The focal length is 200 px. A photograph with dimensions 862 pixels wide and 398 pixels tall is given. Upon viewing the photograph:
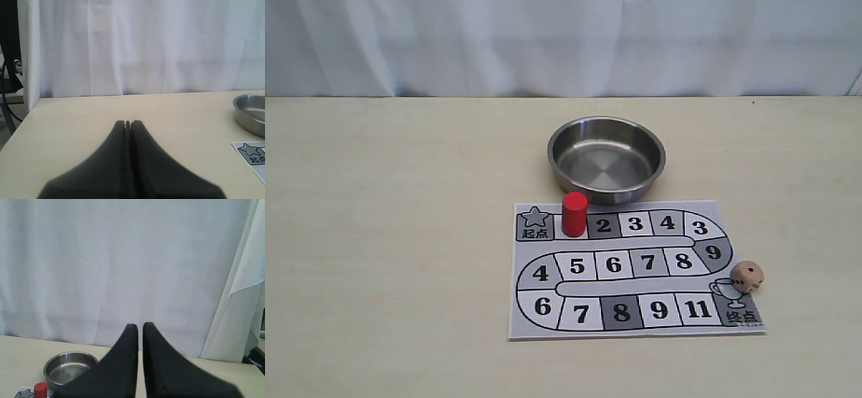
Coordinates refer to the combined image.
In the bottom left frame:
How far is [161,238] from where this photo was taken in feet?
2.511

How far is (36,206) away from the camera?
75.6cm

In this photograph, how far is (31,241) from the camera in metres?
0.797

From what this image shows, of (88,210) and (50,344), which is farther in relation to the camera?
(50,344)

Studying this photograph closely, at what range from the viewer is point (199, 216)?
28.96 inches

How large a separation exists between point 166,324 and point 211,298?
210mm

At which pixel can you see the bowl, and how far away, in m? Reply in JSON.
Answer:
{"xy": [49, 369], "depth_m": 0.689}

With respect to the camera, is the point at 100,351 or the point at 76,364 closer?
the point at 76,364

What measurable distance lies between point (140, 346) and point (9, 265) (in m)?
0.883

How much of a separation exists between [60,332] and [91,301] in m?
0.211

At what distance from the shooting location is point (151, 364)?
7.8cm

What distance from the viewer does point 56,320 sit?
35.28 inches

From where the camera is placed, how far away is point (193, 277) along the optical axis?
2.638ft

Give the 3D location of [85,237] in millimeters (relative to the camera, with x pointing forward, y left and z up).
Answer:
(781, 180, 201)

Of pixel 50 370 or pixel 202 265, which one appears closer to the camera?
pixel 50 370

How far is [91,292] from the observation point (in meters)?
0.846

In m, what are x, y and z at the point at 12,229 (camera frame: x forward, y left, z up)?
(0.787, 0.456, 0.233)

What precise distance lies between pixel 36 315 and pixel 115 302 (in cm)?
35.1
